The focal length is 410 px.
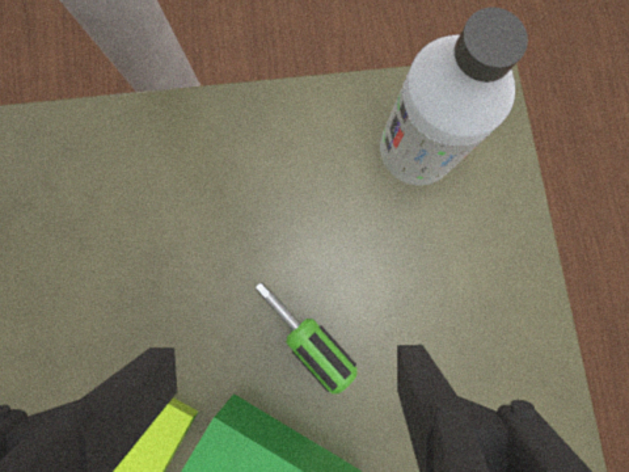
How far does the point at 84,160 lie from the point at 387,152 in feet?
0.738

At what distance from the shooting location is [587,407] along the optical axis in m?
0.290

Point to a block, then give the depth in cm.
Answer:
[160,439], 27.2 cm

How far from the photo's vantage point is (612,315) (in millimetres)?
1093

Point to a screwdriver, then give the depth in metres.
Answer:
(315, 348), 0.272 metres

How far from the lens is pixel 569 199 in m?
1.144

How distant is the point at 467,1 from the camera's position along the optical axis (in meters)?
1.239

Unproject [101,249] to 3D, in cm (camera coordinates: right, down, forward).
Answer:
(-15.3, 1.0, 30.6)

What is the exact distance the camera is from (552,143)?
1.170m

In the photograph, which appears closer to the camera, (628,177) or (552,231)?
(552,231)

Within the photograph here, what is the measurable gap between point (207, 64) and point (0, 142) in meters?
0.977

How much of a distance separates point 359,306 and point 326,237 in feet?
0.184

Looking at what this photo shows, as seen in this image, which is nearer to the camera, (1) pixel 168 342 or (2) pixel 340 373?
(2) pixel 340 373

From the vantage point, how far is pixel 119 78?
1188 mm

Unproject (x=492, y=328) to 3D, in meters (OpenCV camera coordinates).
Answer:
(0.132, 0.069, 0.299)

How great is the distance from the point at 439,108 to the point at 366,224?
0.382 feet

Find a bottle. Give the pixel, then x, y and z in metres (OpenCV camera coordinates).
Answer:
[454,97], at (0.072, -0.071, 0.206)

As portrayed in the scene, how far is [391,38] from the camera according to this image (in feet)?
3.993

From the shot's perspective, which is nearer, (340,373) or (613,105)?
(340,373)

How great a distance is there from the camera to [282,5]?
1230 mm
